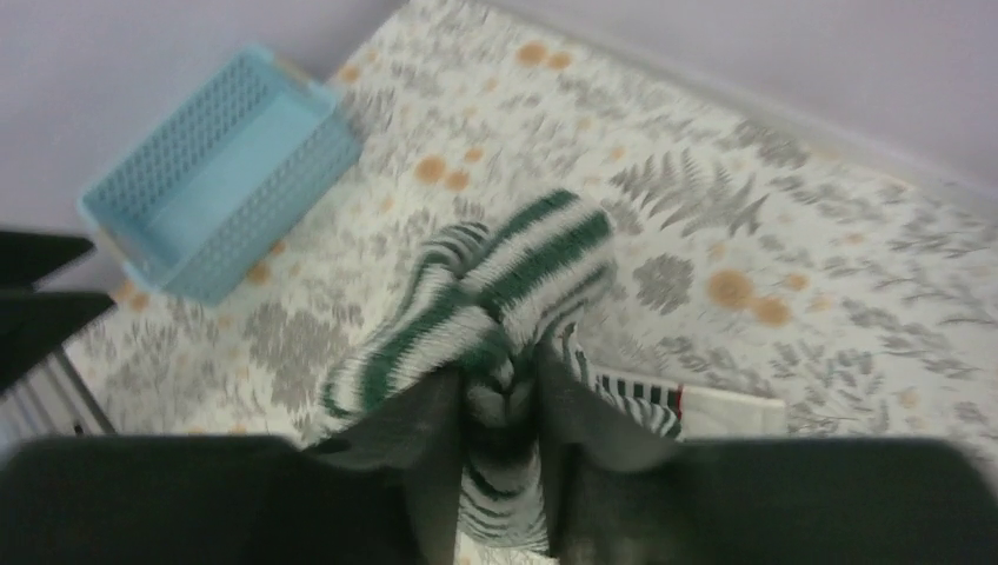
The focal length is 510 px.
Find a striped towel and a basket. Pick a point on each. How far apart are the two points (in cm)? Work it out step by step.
Striped towel: pixel (507, 281), depth: about 14.1 cm
Basket: pixel (233, 167), depth: about 68.7 cm
Offset across the image: about 40.2 cm
Depth offset = 68.7 - 14.1 = 54.6 cm
Distance = sqrt(offset across the image^2 + depth offset^2) = sqrt(40.2^2 + 54.6^2) = 67.8 cm
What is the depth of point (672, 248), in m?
0.506
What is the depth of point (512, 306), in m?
0.137
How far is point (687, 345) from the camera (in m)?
0.467
